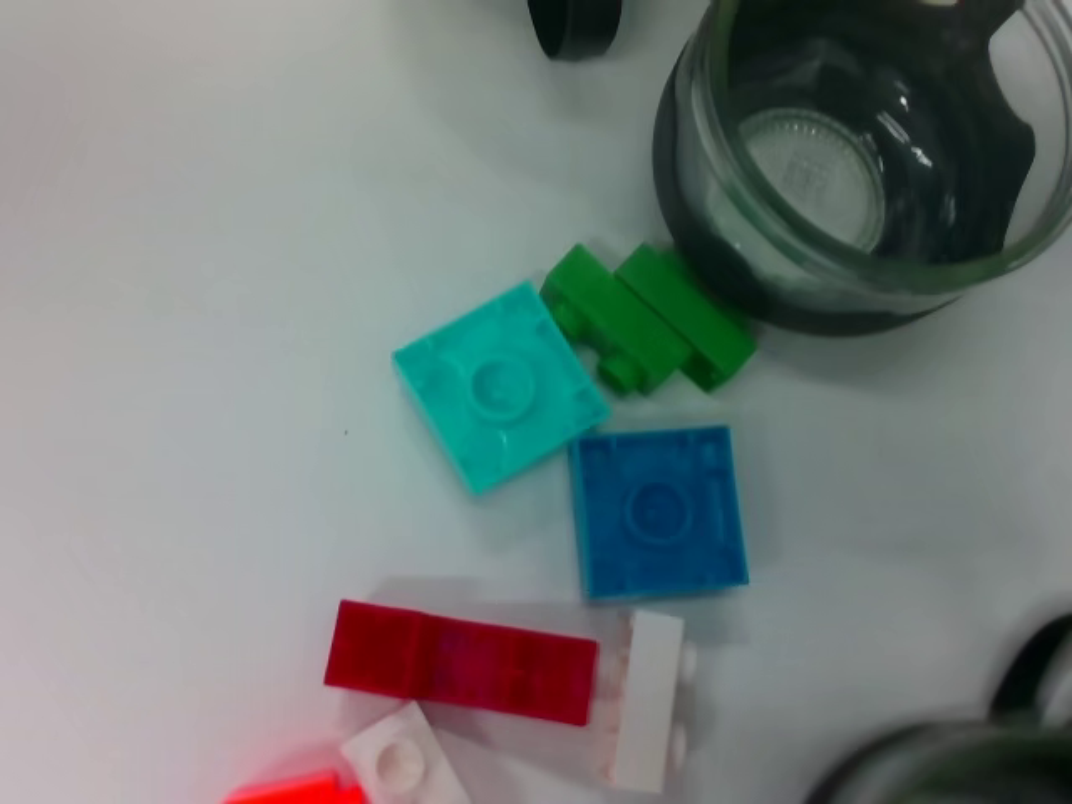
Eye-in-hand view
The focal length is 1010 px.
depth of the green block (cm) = 20.0
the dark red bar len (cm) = 4.8
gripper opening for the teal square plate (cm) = 3.2
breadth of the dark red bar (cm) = 1.5
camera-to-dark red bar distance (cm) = 18.4
